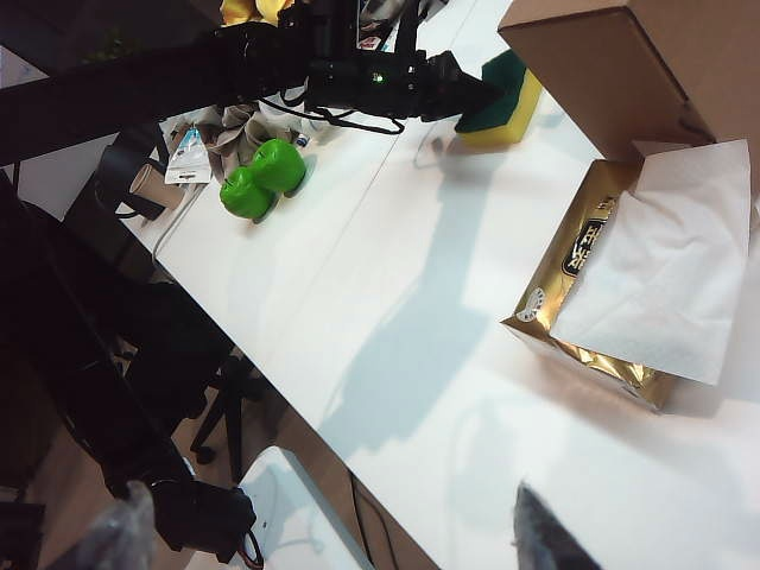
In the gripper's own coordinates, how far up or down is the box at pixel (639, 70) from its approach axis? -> up 3.0cm
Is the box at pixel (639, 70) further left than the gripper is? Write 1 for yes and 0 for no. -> 0
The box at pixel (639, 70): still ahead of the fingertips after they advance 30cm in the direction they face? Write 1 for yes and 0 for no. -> 0
